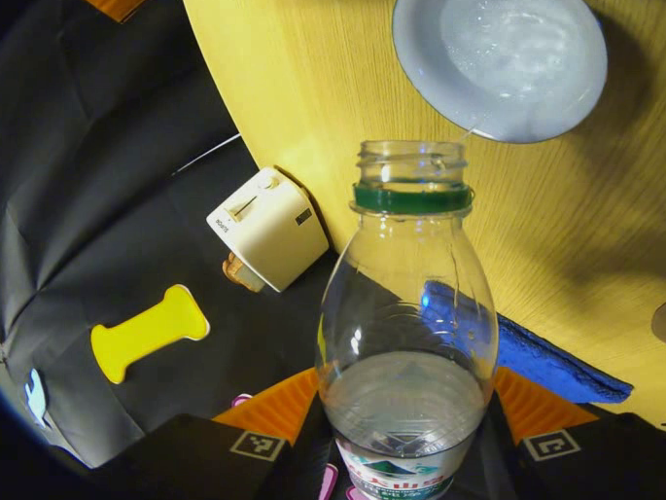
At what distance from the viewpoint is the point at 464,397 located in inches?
2.96

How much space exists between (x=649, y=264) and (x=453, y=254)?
173 mm

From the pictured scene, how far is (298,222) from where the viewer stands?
0.516m

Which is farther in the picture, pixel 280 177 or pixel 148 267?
pixel 148 267

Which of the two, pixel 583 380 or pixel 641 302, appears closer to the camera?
pixel 641 302

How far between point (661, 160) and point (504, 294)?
24.3 cm

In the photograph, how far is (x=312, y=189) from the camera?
0.469 meters

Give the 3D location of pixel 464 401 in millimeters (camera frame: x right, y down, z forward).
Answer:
(35, 52, 75)

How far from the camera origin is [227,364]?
0.505m

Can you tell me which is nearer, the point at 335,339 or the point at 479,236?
the point at 335,339

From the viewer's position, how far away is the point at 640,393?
21.7 cm

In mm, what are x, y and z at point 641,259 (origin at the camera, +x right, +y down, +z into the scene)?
(193, 13, 126)

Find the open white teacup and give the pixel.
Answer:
(500,44)

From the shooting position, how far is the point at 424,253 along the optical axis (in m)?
0.078

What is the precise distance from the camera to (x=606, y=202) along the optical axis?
0.411ft

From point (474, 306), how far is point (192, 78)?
954 mm

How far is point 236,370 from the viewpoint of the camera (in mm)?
495

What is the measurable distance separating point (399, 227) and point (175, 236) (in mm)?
653

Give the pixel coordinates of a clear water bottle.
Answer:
(406,326)
